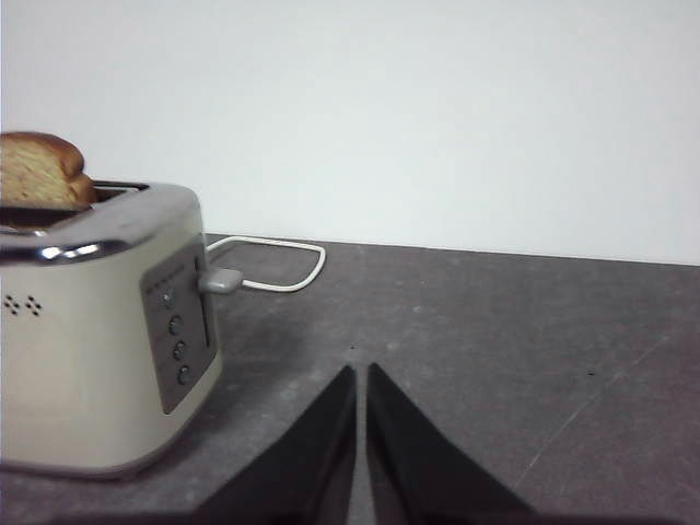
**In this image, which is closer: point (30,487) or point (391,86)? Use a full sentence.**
Of the two, point (30,487) and point (391,86), the one nearest the camera is point (30,487).

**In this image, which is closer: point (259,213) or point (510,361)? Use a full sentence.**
Of the two, point (259,213) and point (510,361), the one nearest the camera is point (510,361).

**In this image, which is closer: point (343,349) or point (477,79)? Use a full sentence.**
Of the two, point (343,349) and point (477,79), the one nearest the camera is point (343,349).

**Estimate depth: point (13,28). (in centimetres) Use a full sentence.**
The distance from the camera to point (13,28) comes out to 73 centimetres.

